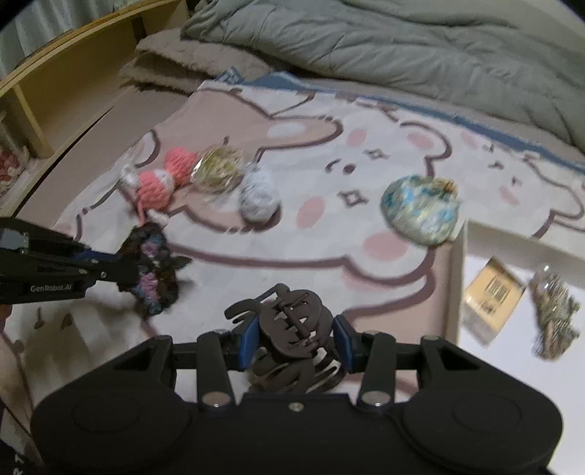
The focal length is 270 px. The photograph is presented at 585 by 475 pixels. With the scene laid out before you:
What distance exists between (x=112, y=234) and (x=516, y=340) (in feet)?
1.680

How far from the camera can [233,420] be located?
0.161 ft

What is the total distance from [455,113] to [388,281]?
47.2 cm

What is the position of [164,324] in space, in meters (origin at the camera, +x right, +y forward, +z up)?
(-0.136, 0.246, -0.071)

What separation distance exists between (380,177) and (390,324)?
0.652ft

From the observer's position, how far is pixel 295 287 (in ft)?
0.858

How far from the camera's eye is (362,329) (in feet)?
0.760

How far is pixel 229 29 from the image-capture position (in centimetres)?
49.0

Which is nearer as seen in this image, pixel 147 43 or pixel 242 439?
pixel 242 439

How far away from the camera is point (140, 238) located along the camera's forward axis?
0.232 m

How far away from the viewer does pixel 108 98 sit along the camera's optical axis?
0.615 meters

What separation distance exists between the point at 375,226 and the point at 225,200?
19.4 cm

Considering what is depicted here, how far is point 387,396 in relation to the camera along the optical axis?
0.183ft

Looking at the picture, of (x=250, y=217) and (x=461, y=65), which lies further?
(x=461, y=65)

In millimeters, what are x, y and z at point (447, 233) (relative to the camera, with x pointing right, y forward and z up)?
(167, 272, 23)

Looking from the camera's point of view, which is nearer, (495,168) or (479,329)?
(479,329)

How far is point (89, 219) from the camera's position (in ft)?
1.074

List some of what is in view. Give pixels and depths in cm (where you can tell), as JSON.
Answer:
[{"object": "white box", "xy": [457, 277], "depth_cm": 21.9}, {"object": "tan card", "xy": [489, 292], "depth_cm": 21.1}, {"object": "wooden shelf", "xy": [61, 94]}]
